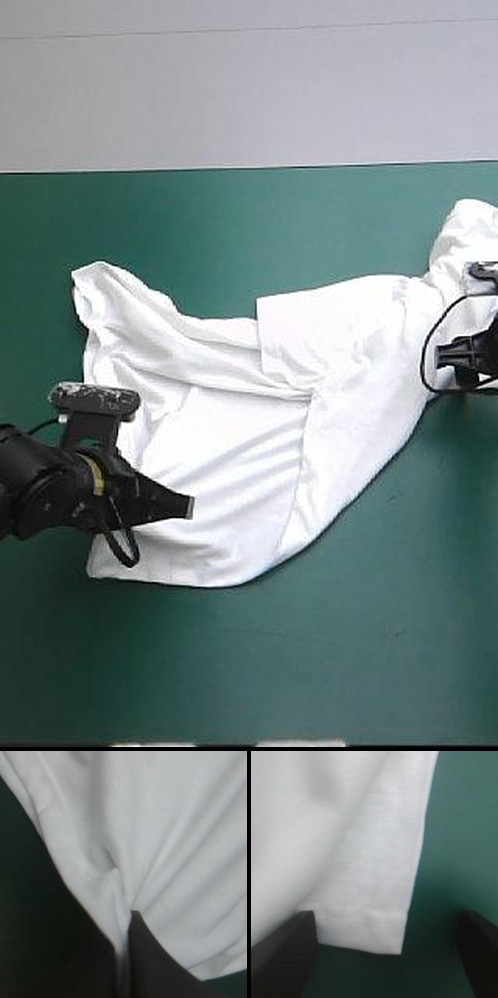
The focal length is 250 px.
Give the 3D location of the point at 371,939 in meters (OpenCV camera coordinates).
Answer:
(-0.001, 0.033, 0.131)

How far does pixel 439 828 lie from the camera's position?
124 millimetres

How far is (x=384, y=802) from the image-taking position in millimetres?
121

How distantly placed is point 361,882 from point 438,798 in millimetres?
56

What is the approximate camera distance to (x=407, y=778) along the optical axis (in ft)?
0.391

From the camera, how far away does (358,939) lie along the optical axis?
13.1 cm

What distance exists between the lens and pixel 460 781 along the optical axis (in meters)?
0.121

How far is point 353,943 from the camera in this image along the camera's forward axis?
13.2cm

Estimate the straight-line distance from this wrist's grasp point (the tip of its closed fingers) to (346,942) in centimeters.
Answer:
2.2

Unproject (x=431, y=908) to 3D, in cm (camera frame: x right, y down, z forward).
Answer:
(2.9, 1.7, 13.0)

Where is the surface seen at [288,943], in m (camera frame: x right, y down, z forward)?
(-0.031, 0.025, 0.095)

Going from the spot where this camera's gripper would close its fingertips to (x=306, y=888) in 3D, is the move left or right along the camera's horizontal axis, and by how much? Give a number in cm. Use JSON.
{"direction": "left", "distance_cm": 3.7}

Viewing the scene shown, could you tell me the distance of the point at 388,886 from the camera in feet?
0.416

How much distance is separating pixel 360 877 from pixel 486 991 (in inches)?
2.79

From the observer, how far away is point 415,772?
11.9cm

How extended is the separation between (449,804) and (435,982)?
0.300 feet

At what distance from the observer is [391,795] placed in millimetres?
120

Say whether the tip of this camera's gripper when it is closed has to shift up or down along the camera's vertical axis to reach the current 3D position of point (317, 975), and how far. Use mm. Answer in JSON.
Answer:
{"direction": "down", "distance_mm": 25}

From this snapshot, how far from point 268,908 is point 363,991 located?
65 mm

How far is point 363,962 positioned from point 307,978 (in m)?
0.030

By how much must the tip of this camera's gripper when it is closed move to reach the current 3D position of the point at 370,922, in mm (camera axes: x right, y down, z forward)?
(-7, -2, 6)
